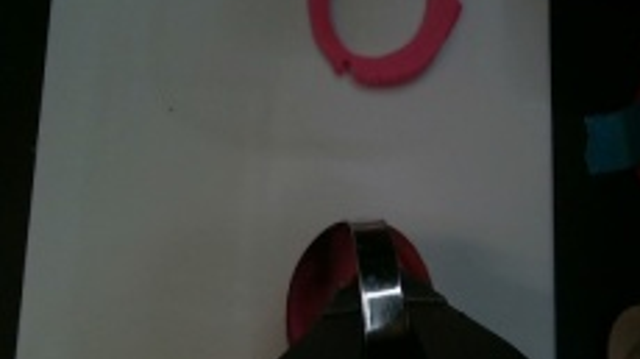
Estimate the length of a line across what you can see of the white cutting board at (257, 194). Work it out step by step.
Real span ≈ 25.0 cm
Endpoints: (34, 194), (552, 194)
Span in the image = 552 - 34 = 518 px
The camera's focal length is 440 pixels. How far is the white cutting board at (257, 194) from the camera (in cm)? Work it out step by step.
Distance = focal length × real span / span in the image = 440 × 25.0 / 518 = 21.2 cm
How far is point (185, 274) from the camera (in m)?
0.20
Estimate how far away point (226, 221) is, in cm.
20.8
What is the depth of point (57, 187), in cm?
20.9
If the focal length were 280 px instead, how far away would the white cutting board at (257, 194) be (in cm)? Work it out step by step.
Distance = focal length × real span / span in the image = 280 × 25.0 / 518 = 13.5 cm
